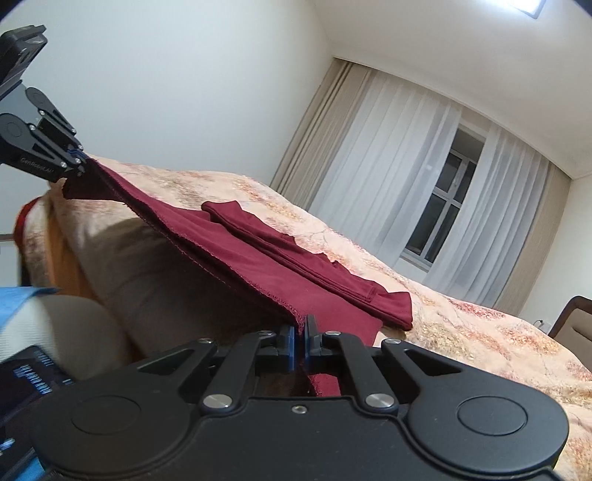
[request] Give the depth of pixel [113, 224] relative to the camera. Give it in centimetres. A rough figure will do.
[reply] 32 centimetres
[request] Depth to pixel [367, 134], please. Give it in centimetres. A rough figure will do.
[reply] 281 centimetres
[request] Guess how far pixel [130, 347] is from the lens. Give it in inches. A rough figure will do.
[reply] 9 inches
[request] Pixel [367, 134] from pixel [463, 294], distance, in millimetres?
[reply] 2034 millimetres
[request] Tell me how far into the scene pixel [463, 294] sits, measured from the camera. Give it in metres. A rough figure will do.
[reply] 2.58 metres
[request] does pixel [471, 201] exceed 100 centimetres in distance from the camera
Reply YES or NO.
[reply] YES
